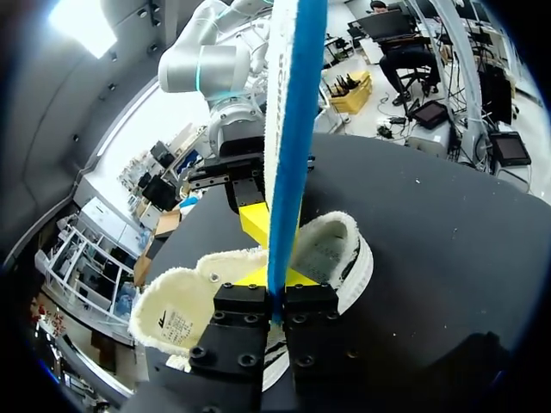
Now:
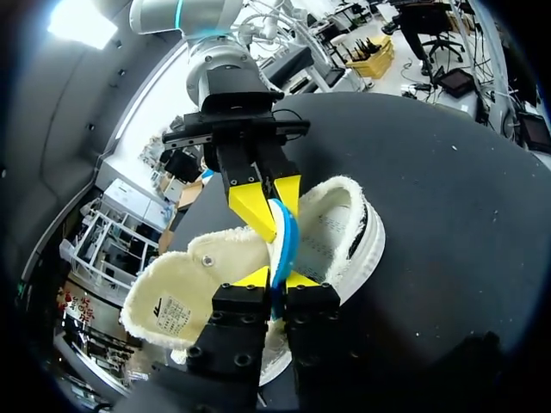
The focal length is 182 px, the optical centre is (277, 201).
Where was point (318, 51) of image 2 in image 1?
hidden
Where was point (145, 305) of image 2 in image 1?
[151, 317]
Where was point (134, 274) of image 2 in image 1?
[108, 297]
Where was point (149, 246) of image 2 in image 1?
[123, 271]
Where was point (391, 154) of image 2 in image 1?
[362, 189]
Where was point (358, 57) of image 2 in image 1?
[337, 92]
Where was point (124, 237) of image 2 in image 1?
[98, 258]
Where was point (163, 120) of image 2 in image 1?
[145, 144]
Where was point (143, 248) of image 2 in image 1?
[117, 272]
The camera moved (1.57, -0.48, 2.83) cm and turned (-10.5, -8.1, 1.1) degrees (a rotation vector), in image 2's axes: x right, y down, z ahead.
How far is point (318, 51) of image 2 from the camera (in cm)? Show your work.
In image 1: hidden, so can't triangulate
Depth ~ 128.3 cm
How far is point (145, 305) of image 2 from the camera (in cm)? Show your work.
In image 1: (151, 317)
Lens distortion: too large to triangulate
Depth ~ 8.2 cm
